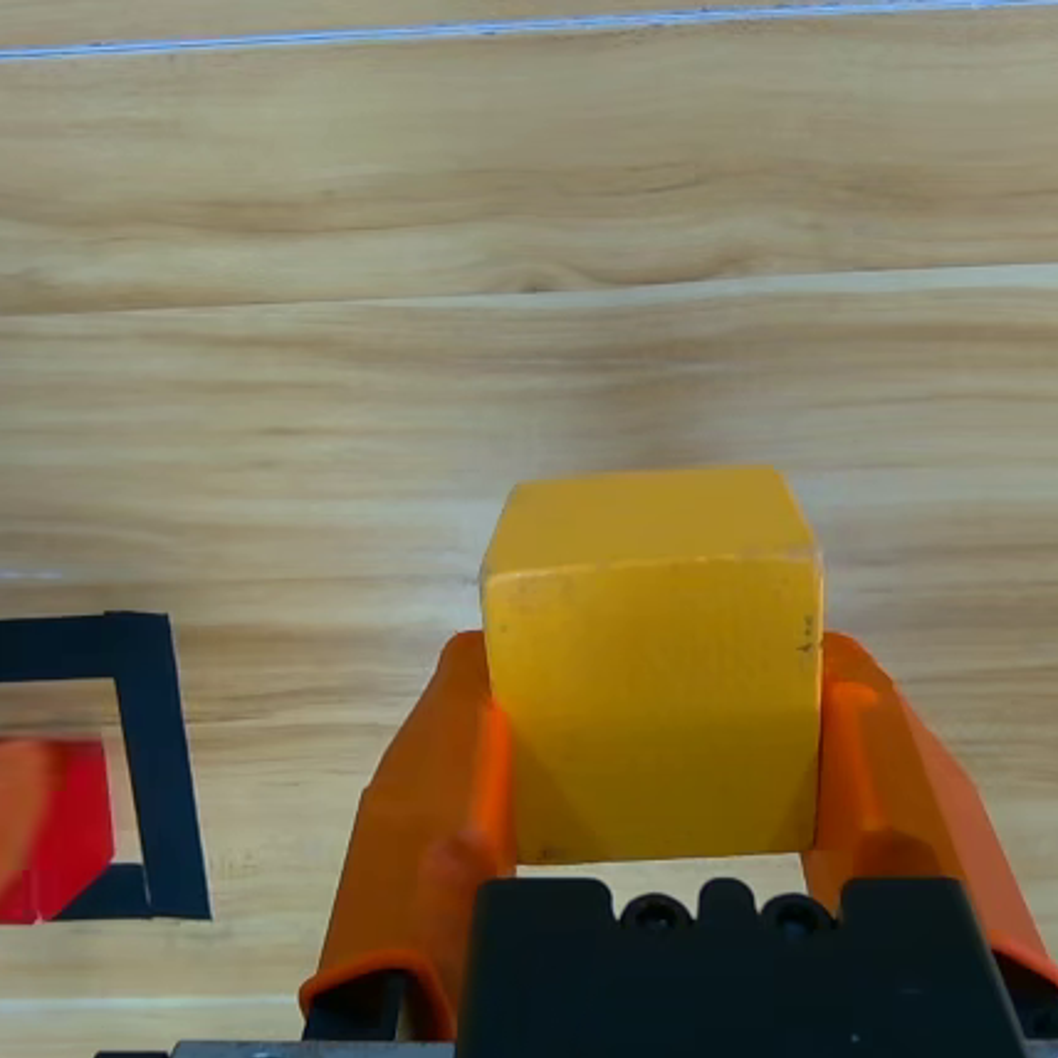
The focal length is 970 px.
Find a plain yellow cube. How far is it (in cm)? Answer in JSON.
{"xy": [651, 599], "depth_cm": 11.5}
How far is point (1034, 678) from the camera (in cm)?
28.8
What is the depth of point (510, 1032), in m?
0.071
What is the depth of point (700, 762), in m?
0.124
